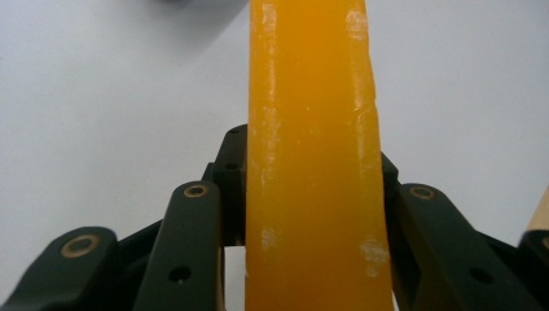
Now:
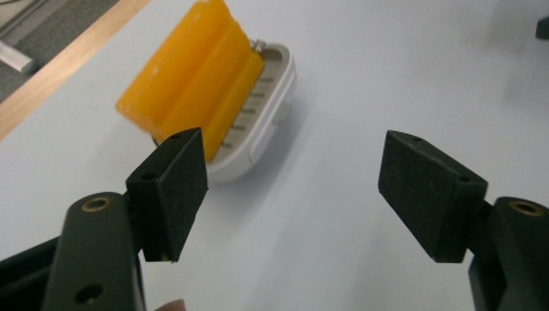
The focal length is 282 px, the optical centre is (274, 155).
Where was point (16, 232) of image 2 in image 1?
out of view
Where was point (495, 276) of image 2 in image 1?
on the gripper
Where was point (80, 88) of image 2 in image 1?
out of view
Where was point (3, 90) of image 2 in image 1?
out of view
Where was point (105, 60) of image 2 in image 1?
out of view
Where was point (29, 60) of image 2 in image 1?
out of view
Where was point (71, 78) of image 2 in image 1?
out of view
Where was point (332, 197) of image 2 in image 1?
hidden
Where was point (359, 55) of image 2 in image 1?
out of view
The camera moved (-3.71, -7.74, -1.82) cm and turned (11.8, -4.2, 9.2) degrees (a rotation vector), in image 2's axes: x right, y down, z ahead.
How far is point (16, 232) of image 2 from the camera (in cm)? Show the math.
Same point in image 1: out of view, so can't triangulate
Depth by eye ~ 22.9 cm
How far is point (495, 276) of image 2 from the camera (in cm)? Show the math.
Same point in image 1: it moves with the camera, so can't triangulate
Depth by eye ~ 6.8 cm
